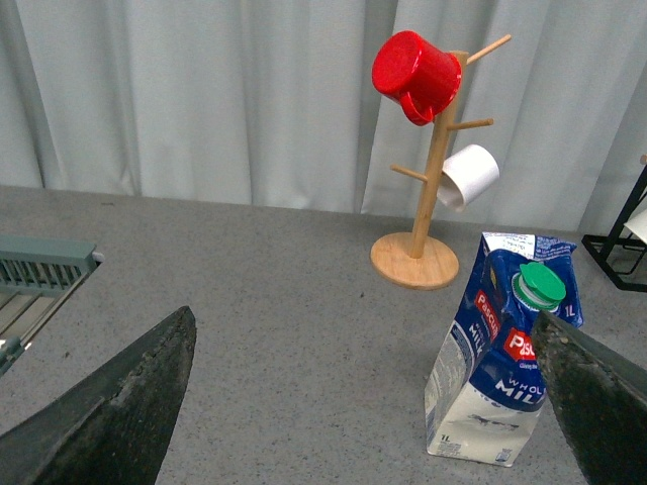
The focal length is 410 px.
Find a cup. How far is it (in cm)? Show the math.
Pixel: (417, 75)
Opposite edges: (384, 45), (449, 103)
Size in the image = √((449 − 384)² + (103 − 45)²) = 87 px
Physical size ≈ 9.1 cm
Depth = focal length × physical size / size in the image = 410 × 9.1 / 87 = 42.9 cm
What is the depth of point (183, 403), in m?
0.389
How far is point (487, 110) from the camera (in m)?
0.602
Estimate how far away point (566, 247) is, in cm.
28.5
